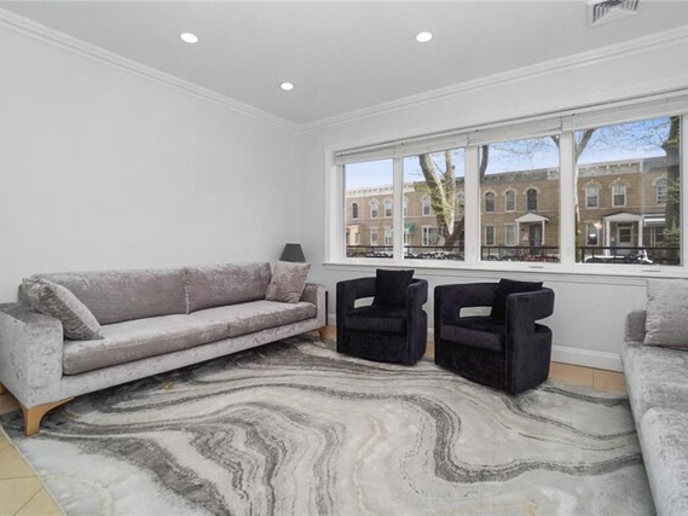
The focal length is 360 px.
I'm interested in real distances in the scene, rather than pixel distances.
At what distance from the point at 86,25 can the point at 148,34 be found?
41cm

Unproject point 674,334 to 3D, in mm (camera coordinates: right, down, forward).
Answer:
(1966, 452, 2029)

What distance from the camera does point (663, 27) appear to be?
2587 mm

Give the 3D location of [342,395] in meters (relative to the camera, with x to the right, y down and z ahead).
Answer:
(0.00, 0.98, 2.53)

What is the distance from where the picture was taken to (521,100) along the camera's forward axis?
3328 mm

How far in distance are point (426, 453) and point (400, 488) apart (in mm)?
306

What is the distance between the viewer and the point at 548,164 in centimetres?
339

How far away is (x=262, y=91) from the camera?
3877mm

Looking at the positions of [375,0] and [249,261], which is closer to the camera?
[375,0]

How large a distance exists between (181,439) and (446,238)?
124 inches

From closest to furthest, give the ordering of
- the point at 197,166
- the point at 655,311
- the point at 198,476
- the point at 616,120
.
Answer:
the point at 198,476 → the point at 655,311 → the point at 616,120 → the point at 197,166

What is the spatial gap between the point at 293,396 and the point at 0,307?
208cm

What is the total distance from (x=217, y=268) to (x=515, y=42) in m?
3.42

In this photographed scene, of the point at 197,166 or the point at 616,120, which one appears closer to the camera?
the point at 616,120

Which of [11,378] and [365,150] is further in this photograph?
[365,150]

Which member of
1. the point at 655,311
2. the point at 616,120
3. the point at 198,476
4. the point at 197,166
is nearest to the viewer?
the point at 198,476

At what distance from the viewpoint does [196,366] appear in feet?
10.4

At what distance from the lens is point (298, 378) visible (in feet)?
9.37

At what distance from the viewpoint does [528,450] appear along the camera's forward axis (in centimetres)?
181

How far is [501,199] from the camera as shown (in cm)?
367

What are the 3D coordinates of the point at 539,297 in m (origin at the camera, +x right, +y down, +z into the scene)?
(1.42, 0.29, 2.52)

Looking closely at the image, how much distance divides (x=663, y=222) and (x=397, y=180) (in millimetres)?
2600

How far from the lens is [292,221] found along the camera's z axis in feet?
16.3
